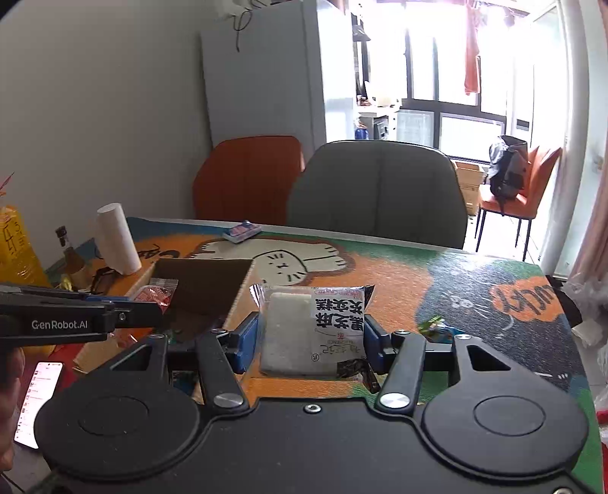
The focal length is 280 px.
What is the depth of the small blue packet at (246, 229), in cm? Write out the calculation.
Real span: about 7.8 cm
Edges: (226, 240), (257, 224)
Span in the image = sqrt((257 - 226)^2 + (240 - 224)^2) = 35 px
Distance = focal length * real span / span in the image = 280 * 7.8 / 35 = 62.4 cm
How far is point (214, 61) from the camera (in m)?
0.917
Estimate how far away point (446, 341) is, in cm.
30.3
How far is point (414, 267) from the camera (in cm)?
47.4
